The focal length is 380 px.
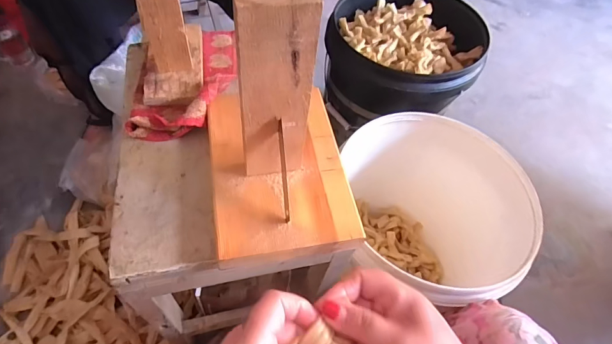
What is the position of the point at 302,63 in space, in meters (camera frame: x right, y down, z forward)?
(-0.003, -0.081, 0.284)

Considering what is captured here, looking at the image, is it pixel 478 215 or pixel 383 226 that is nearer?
pixel 478 215

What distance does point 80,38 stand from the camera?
27.05 inches

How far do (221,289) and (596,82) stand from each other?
1.310 metres

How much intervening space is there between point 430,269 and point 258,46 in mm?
684

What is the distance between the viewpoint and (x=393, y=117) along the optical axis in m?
0.648

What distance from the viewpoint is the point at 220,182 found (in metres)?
0.383

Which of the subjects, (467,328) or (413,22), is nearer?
(467,328)

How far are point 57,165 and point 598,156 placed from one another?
1.434 meters

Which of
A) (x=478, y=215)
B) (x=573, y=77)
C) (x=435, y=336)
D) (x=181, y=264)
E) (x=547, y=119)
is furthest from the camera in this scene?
(x=573, y=77)

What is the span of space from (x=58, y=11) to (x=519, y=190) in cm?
81.7

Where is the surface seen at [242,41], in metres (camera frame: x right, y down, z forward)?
(-0.044, -0.089, 0.254)

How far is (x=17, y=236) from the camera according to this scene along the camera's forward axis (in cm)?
80.6

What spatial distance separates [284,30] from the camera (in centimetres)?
25.6

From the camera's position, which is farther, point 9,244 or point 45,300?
point 9,244

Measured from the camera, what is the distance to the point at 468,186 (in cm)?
68.5

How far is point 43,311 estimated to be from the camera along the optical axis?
2.329 ft

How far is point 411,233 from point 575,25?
1.147m

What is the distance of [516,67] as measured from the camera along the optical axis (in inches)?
48.20

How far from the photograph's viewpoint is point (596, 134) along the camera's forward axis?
114.2cm

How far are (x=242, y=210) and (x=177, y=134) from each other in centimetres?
13.6

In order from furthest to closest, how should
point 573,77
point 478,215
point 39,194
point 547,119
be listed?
point 573,77 > point 547,119 > point 39,194 > point 478,215

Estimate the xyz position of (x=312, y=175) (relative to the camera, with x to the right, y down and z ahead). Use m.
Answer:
(0.006, 0.003, 0.400)
